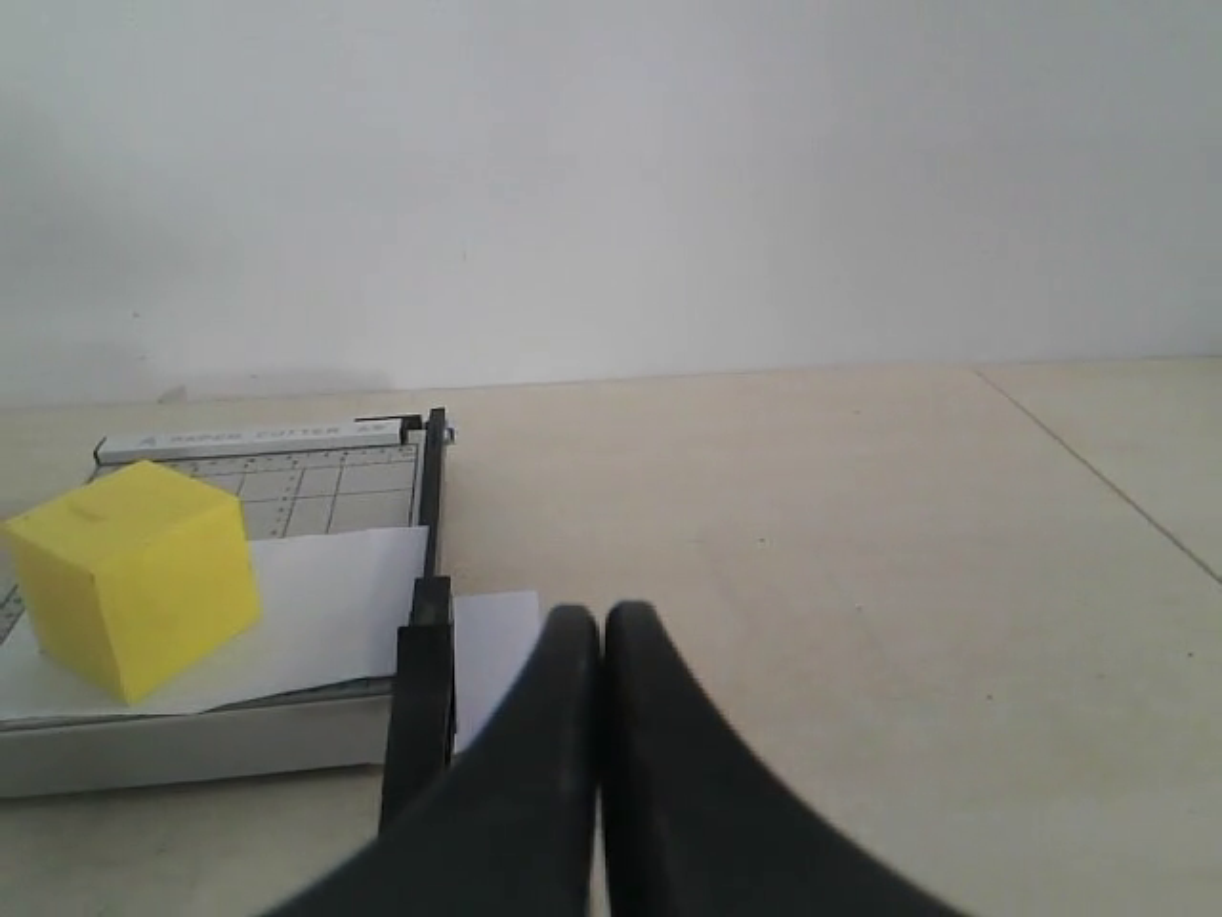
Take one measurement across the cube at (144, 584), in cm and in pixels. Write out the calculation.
Physical span ≈ 8.5 cm
Edge pixels: (96, 480), (184, 671)
Span in the image = √((184 - 96)² + (671 - 480)²) = 210 px
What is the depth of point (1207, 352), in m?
0.737
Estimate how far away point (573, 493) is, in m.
0.558
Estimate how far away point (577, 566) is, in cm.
49.4
